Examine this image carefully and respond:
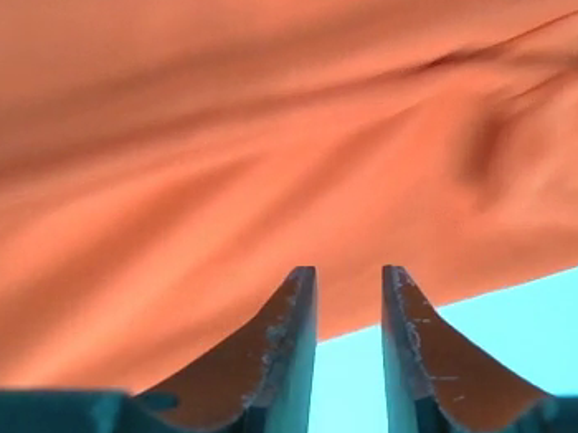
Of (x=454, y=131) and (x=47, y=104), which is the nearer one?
(x=47, y=104)

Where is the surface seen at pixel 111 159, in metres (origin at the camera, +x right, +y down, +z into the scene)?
(-0.061, -0.020, 0.227)

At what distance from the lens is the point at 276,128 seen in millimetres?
241

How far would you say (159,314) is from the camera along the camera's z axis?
259 millimetres

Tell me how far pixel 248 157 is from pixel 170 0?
0.062m

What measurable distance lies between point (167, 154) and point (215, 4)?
0.181 feet

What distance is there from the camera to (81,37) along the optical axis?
0.689 ft

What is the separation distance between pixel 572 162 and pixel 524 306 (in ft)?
0.263

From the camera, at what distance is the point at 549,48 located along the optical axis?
257mm

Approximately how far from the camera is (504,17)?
249mm

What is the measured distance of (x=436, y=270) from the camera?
29.3 centimetres

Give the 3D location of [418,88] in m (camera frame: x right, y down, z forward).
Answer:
(0.052, -0.052, 0.251)

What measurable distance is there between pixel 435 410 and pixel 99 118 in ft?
0.585

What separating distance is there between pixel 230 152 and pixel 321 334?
0.319 ft

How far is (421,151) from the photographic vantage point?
0.264 metres

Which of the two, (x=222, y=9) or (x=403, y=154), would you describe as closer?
(x=222, y=9)

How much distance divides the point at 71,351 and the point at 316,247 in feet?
0.340

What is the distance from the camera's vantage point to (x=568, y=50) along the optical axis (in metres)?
0.260

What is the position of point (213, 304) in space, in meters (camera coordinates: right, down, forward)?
(-0.030, 0.036, 0.265)

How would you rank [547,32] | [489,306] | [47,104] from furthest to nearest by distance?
[489,306]
[547,32]
[47,104]

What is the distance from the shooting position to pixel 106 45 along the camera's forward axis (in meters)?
0.213

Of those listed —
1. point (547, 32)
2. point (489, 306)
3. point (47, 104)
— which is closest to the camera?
point (47, 104)

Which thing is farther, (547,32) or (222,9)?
(547,32)
